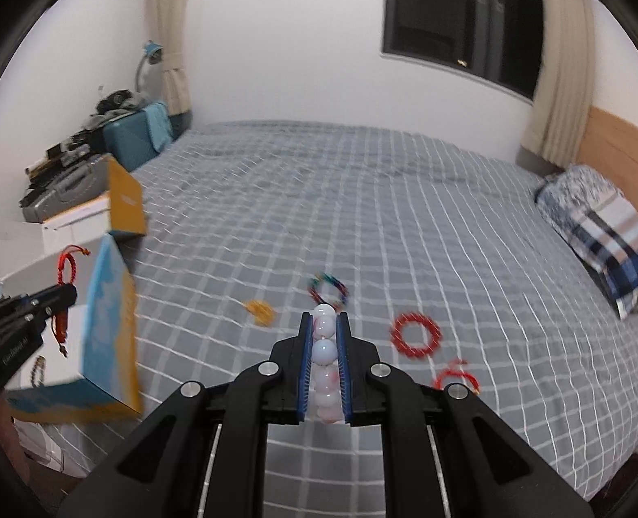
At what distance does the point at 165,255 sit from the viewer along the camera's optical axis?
16.62 inches

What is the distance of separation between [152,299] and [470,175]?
1.035 m

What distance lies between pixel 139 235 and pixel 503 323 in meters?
0.729

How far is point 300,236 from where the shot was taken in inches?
19.36

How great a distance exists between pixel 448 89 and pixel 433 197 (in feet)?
2.082

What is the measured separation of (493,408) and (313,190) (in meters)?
0.635

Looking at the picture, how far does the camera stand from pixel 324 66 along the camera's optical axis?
2.850 ft

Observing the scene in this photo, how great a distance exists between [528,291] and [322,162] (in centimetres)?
72.2

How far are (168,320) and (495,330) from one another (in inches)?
19.70

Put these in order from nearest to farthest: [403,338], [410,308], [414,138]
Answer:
[403,338] → [410,308] → [414,138]

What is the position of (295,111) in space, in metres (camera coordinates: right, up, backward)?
(-0.114, 0.686, -1.020)

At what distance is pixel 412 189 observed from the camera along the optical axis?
720mm

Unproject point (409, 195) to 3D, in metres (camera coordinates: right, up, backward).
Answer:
(0.264, 0.186, -0.685)

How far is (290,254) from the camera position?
0.442 m

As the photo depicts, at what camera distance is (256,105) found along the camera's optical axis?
1.021 meters

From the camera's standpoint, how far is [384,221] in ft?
1.840

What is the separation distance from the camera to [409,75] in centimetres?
82.7

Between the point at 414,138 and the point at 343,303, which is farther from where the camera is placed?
the point at 414,138

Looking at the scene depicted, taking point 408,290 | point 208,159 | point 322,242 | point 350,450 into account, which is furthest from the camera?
point 208,159

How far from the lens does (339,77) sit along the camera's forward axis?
0.892 meters

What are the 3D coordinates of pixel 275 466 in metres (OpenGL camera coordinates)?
(-0.047, -0.212, -0.188)

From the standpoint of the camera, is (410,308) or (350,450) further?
(410,308)
